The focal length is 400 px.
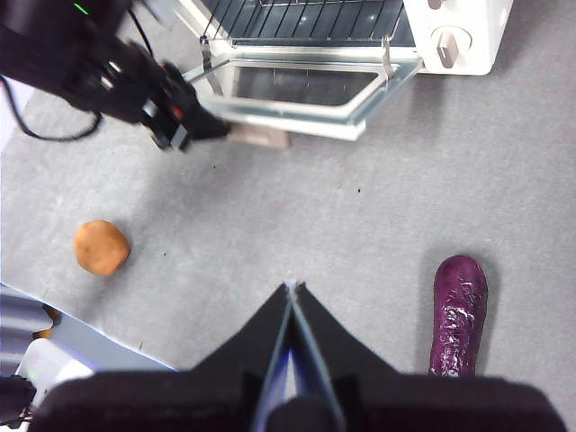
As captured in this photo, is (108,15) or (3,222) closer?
(108,15)

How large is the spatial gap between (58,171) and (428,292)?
65.5 cm

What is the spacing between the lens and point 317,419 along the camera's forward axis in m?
0.06

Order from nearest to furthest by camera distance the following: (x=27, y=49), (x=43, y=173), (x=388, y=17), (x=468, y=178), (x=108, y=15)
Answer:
(x=27, y=49) < (x=108, y=15) < (x=468, y=178) < (x=388, y=17) < (x=43, y=173)

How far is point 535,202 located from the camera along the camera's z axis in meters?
0.38

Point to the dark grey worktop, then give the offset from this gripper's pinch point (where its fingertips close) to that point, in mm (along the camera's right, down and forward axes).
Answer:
(297,217), offset (3, -23, 349)

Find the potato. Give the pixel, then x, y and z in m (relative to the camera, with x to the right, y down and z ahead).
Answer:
(102, 247), at (-0.255, 0.044, 0.537)

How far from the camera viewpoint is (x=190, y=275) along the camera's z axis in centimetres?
52.1

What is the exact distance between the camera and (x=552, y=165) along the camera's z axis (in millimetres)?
384

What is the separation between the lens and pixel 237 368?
0.08 m

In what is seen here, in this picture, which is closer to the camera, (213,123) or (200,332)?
(213,123)

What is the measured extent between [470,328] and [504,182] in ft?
0.50

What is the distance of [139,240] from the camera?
0.58m

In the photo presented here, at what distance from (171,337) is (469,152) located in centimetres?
40.4

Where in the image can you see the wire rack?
[297,18]

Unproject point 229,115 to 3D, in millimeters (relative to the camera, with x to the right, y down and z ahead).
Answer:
(-71, -107, 437)

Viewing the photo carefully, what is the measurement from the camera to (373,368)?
81 millimetres

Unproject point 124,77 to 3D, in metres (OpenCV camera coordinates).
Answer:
(-0.148, -0.119, 0.353)

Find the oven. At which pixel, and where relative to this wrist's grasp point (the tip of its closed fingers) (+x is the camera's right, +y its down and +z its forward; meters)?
(450, 31), offset (0.139, -0.191, 0.233)

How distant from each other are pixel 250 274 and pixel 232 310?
0.150ft

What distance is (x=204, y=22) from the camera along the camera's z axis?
0.52 metres
